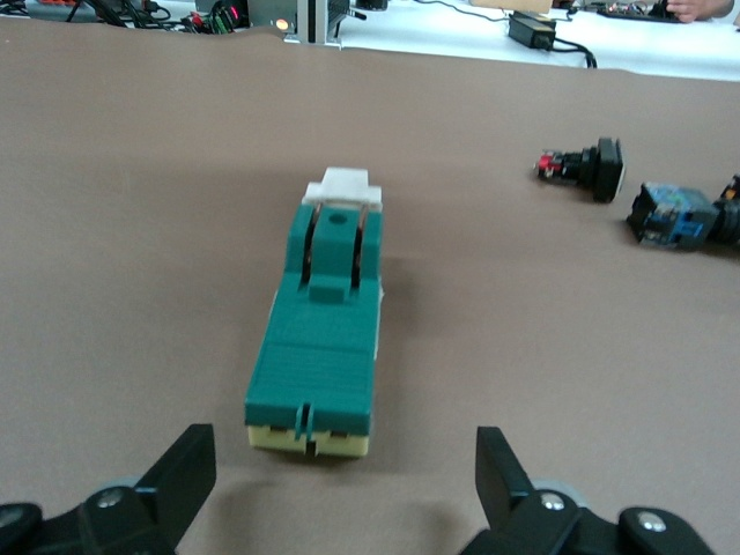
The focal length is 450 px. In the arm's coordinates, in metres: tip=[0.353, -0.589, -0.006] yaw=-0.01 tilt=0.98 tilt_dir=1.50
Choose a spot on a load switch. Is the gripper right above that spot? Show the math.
Load switch: at (324, 335)
Spot straight below the gripper: (345, 451)
Error right in the picture ~ -0.011 m
Error up in the picture ~ 0.034 m
Picture right, in the arm's axes = (cos(yaw), sin(yaw)) = (cos(-0.01), sin(-0.01)) = (1.000, -0.010)
Picture up, in the arm's axes = (-sin(yaw), cos(yaw)) = (0.010, 1.000)
Move = error right * picture right + error up * picture up = -0.011 * (1.000, -0.010) + 0.034 * (0.010, 1.000) = (-0.011, 0.034) m
New position = tip + move = (0.353, -0.589) + (-0.011, 0.034) = (0.342, -0.555) m
Distance to move = sqrt((-0.011)**2 + 0.034**2) = 0.036 m
Lined up (within 0.02 m)? 0.036 >= 0.02, so no
